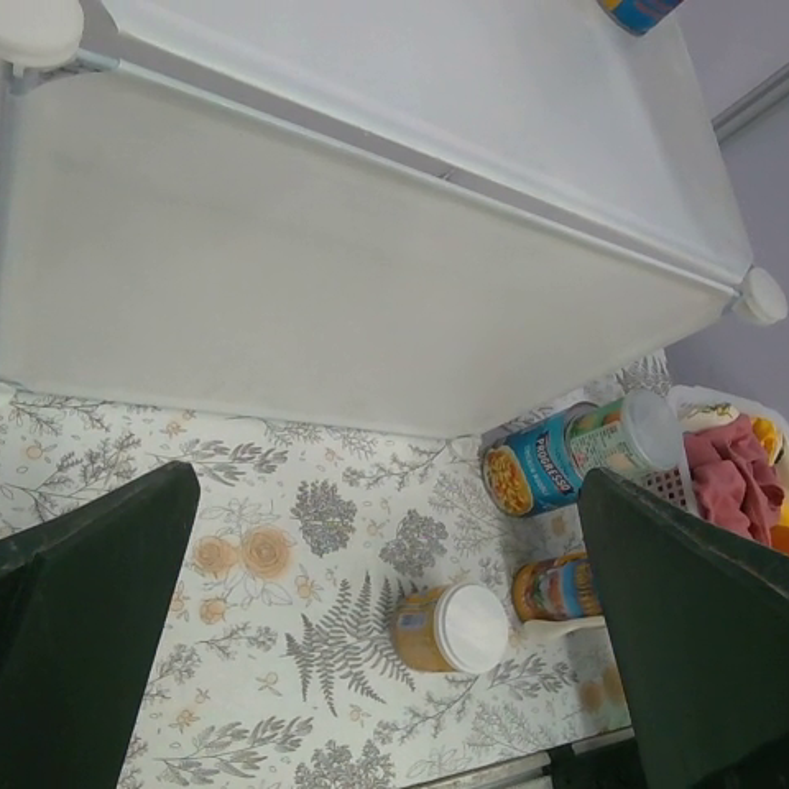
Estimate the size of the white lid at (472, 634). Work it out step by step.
True span ~ 6.3 cm
Edges: (472, 584), (472, 673)
Span in the image = 673 - 584 = 89 px
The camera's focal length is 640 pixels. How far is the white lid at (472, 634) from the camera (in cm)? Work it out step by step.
Distance from the camera = focal length * true span / span in the image = 640 * 6.3 / 89 = 45.3 cm
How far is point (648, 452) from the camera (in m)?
0.49
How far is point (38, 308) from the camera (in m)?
0.33
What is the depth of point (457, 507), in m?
0.60
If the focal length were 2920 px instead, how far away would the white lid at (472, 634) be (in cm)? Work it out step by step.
Distance from the camera = focal length * true span / span in the image = 2920 * 6.3 / 89 = 206.7 cm
